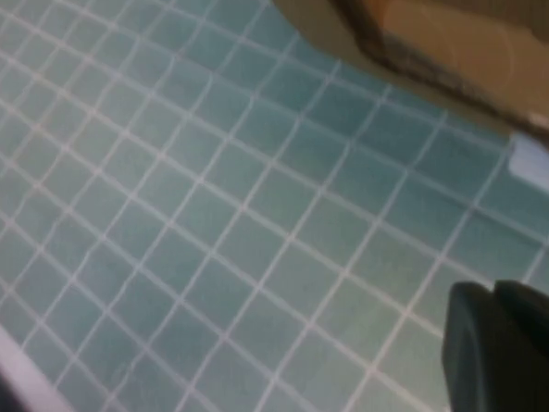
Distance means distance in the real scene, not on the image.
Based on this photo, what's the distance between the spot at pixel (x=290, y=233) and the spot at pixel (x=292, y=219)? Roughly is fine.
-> 1 centimeter
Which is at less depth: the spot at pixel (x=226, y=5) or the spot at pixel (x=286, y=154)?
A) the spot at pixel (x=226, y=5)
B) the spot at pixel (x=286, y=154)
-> B
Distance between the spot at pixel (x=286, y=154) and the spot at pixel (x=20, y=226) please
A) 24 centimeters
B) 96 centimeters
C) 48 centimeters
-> A
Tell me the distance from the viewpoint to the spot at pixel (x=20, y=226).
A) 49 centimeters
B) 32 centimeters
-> A
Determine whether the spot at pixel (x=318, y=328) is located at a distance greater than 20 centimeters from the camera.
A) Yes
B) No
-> A
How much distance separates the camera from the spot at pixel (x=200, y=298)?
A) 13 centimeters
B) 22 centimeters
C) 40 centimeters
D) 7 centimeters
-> C
